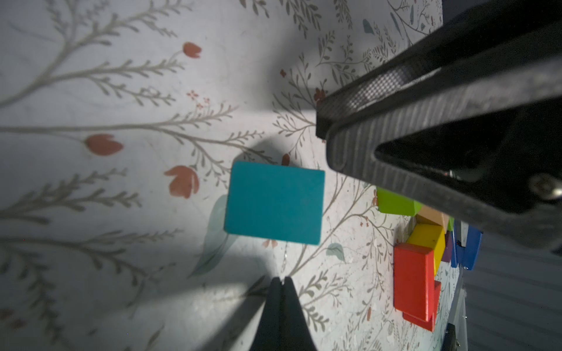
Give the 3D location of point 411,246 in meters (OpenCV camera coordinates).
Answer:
(0.141, 0.072, 0.212)

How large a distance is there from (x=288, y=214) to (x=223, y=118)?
1.85 inches

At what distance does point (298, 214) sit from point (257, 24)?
88 mm

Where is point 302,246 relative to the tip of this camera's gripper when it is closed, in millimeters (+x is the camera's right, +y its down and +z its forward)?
(12, -12, 20)

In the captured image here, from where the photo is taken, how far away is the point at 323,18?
13.3cm

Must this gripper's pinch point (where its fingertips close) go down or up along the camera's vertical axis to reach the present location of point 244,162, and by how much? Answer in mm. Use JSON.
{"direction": "up", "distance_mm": 56}

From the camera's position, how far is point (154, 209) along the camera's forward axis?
0.219 feet

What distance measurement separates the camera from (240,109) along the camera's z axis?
0.089 metres

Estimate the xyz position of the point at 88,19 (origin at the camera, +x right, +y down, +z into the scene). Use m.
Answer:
(-0.056, -0.042, 0.057)

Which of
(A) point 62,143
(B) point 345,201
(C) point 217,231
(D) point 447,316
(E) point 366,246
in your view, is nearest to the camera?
(A) point 62,143

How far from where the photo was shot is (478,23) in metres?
0.067

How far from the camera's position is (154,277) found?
66mm

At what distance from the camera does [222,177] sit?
83mm

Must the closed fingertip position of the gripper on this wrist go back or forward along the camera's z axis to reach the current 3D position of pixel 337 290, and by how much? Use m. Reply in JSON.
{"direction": "forward", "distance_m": 0.043}

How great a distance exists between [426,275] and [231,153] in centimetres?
21.5

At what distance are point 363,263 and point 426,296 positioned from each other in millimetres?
81

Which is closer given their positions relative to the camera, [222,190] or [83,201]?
[83,201]

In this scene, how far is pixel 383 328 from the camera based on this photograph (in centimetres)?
19.0

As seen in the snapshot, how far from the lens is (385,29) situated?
0.207m

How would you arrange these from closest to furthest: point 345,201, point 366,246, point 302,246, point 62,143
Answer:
point 62,143, point 302,246, point 345,201, point 366,246

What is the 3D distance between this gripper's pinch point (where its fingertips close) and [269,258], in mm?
13

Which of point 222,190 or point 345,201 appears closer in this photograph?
point 222,190

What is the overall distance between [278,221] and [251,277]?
0.101 ft

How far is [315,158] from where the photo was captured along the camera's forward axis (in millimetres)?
125

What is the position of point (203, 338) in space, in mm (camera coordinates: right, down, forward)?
(-30, 60, 77)

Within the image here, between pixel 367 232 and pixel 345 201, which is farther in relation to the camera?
pixel 367 232

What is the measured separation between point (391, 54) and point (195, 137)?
237 millimetres
